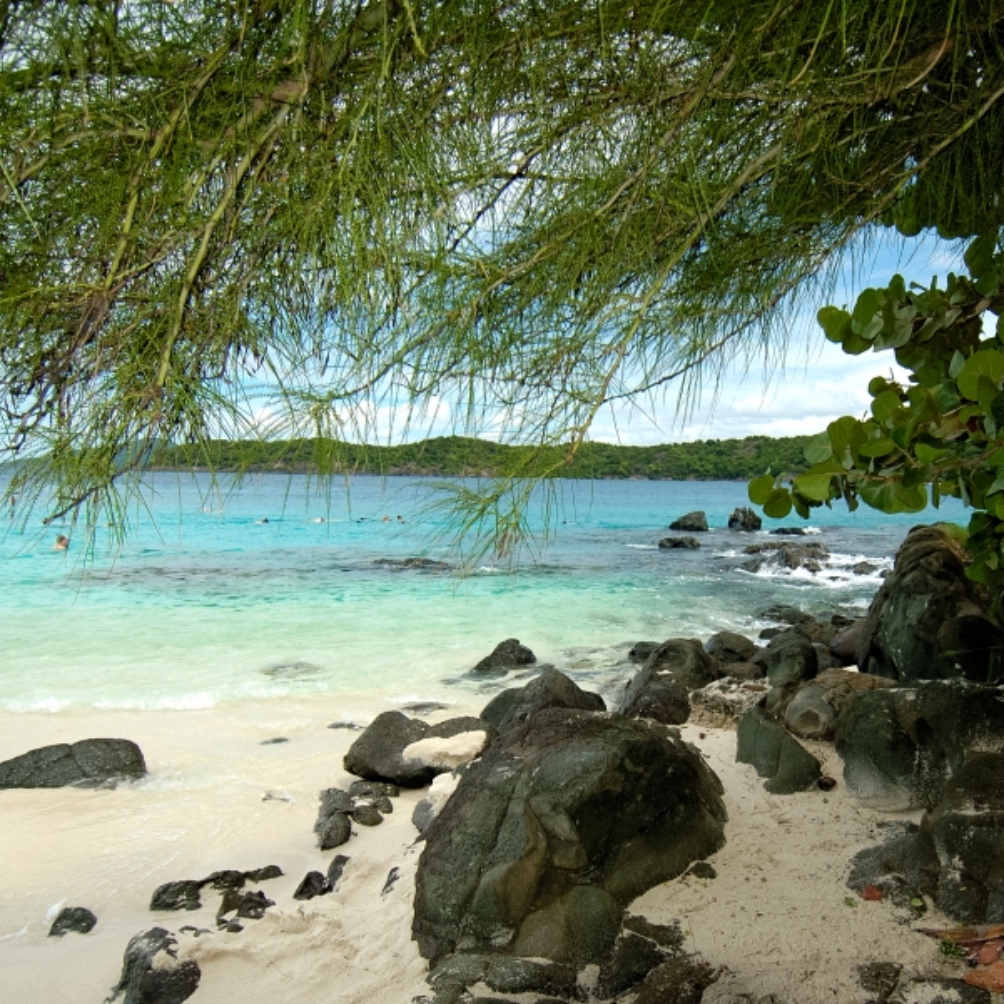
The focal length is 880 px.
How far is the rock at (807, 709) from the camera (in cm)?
378.1
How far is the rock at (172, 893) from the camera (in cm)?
365.8
